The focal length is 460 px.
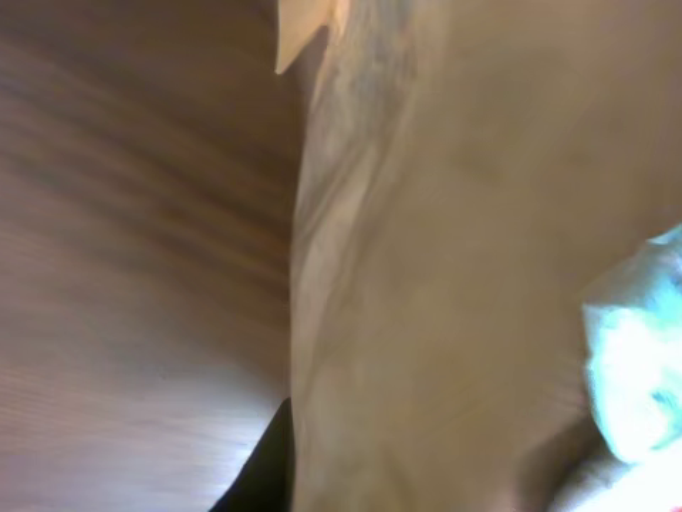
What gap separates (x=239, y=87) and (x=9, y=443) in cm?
15.0

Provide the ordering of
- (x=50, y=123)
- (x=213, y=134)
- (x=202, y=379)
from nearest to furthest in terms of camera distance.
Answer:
(x=50, y=123) → (x=213, y=134) → (x=202, y=379)

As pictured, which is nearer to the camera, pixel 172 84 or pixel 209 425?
pixel 172 84

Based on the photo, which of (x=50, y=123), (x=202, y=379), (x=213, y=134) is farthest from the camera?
(x=202, y=379)

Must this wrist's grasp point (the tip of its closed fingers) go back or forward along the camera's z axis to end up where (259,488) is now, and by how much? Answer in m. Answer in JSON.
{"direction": "back", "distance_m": 0.036}

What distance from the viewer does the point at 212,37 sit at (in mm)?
154

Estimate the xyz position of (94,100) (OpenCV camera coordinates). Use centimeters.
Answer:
(-7.9, -5.0, 14.4)

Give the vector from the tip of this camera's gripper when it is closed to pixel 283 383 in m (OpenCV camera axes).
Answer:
(-0.021, 0.020, 0.103)

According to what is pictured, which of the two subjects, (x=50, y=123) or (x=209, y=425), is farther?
(x=209, y=425)

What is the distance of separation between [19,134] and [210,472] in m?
0.148

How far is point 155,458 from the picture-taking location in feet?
0.596

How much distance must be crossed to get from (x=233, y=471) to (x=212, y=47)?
170 mm

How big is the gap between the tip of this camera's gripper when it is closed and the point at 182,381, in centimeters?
10.3

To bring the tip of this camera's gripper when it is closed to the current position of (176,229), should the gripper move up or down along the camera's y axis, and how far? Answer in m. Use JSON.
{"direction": "up", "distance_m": 0.044}

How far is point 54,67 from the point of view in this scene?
0.450ft

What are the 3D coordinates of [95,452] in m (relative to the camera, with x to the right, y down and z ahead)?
(-0.093, 0.075, 0.171)

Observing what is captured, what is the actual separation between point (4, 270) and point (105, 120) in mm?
59

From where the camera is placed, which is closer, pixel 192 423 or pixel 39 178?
pixel 39 178

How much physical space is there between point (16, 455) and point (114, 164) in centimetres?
11.0

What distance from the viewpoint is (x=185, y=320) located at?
0.568 feet

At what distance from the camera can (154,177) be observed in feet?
0.514

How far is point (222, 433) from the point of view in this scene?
7.52 inches

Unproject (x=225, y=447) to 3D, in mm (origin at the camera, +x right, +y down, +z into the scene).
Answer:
(-49, 81, 193)

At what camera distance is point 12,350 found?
0.493ft

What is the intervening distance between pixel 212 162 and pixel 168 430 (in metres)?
0.107

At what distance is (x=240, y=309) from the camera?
0.182 m

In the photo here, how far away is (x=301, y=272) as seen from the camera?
18.5 cm
